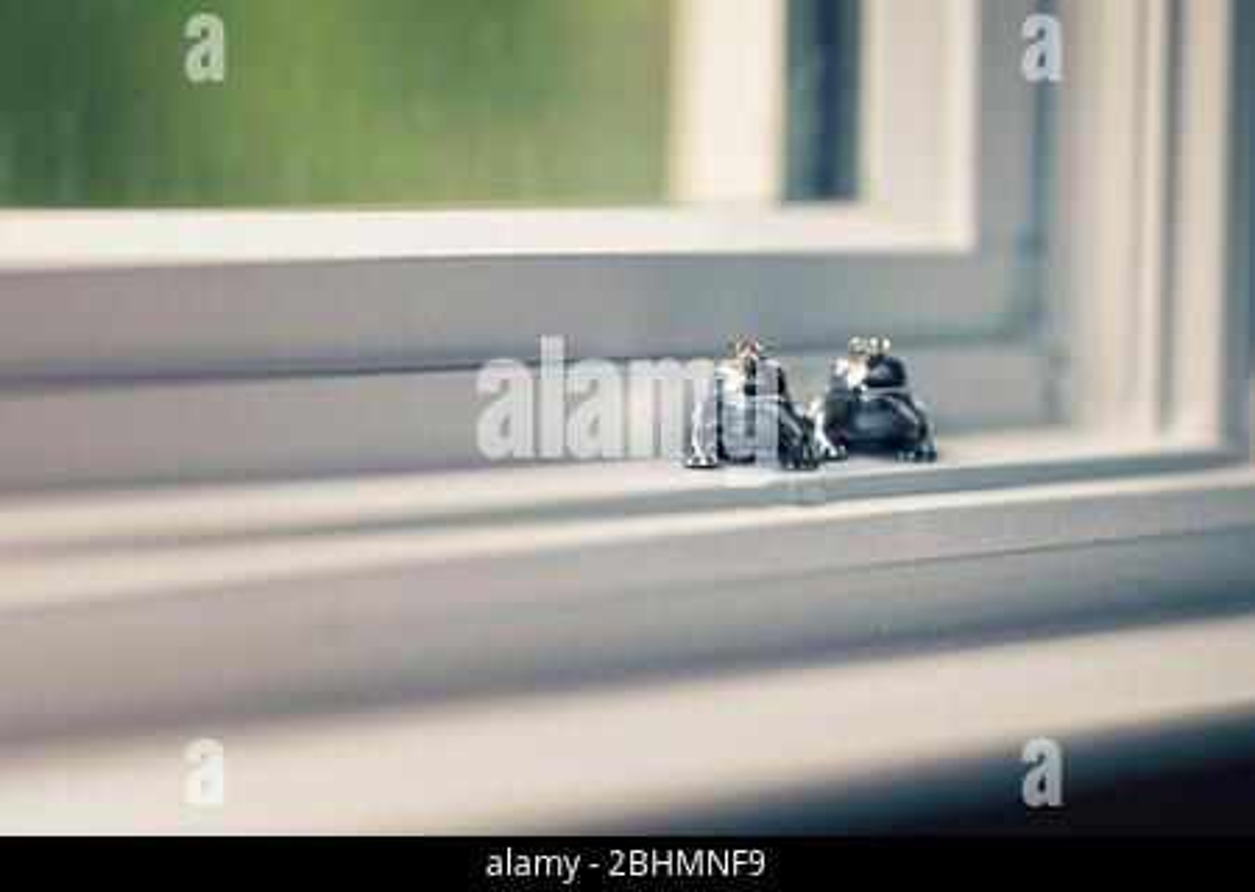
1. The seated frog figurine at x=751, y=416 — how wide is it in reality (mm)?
29 mm
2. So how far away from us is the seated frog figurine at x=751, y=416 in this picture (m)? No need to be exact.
0.58 m
